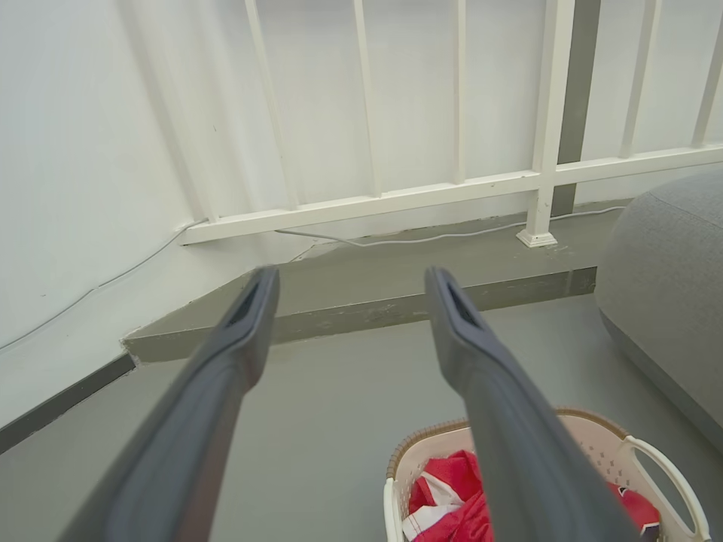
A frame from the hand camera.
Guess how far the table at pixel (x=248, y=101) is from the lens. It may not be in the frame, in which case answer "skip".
skip
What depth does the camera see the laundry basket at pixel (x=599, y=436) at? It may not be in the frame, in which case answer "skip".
44.1 cm
